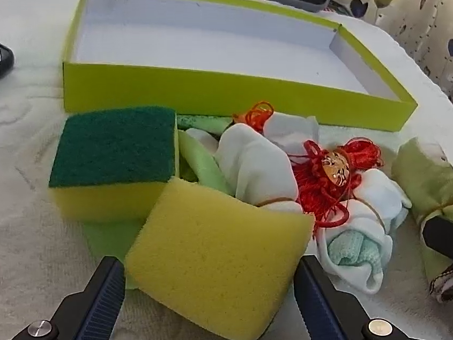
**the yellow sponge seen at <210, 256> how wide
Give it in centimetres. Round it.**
6 cm

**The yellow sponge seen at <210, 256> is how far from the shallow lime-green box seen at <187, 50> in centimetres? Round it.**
20 cm

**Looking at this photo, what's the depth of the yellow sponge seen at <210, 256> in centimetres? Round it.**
11 cm

